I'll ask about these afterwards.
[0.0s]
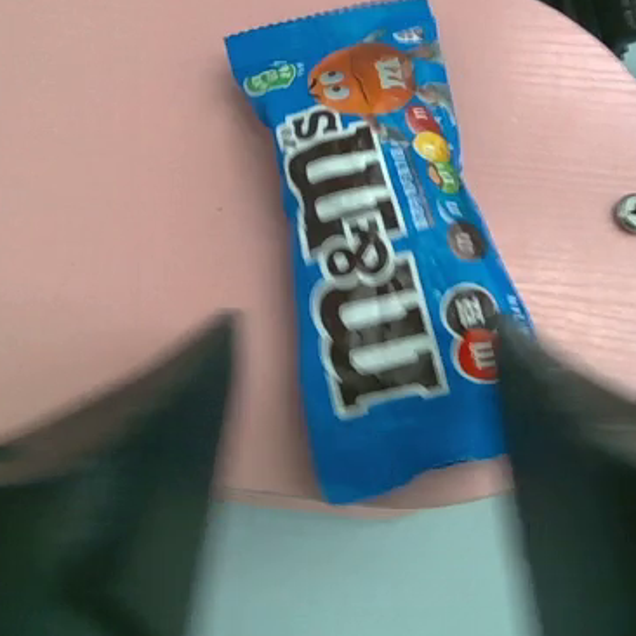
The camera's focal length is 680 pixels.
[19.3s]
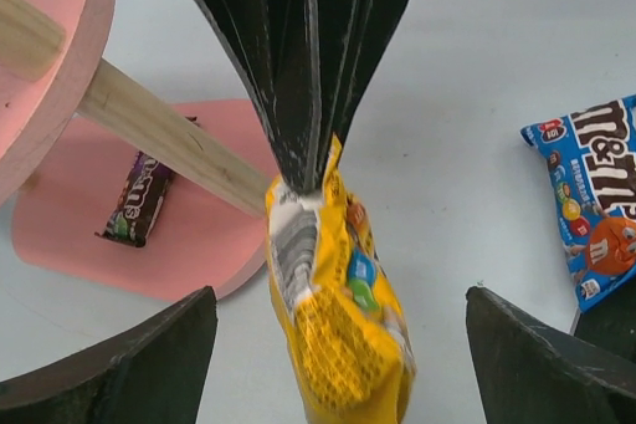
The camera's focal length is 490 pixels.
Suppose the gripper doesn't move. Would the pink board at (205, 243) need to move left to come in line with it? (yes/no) no
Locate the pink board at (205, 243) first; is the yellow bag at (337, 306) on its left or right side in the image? right
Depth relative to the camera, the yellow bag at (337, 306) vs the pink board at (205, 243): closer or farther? closer
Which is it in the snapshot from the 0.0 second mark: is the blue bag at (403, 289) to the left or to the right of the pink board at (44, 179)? right
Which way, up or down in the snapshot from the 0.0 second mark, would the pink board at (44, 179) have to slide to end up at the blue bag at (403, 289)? down
